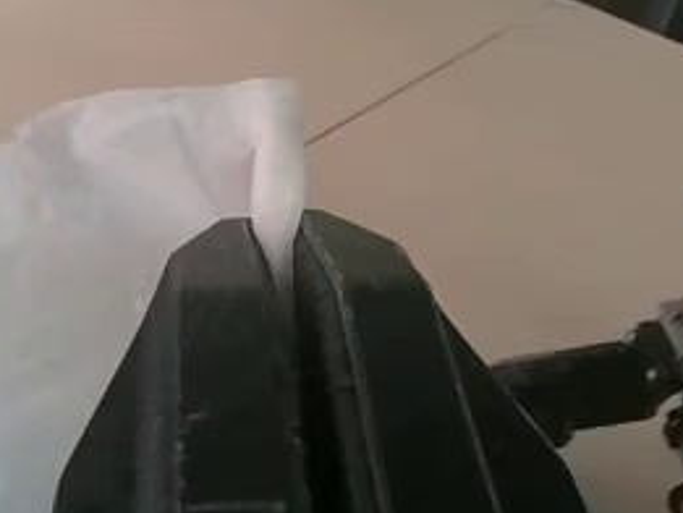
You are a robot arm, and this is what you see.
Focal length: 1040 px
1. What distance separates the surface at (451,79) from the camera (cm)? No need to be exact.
51 cm
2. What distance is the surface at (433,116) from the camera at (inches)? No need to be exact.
19 in
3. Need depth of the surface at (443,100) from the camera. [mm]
489 mm
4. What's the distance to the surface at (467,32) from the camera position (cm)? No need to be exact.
58 cm
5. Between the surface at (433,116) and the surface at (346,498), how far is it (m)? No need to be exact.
0.42 m
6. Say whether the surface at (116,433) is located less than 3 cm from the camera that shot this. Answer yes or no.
No
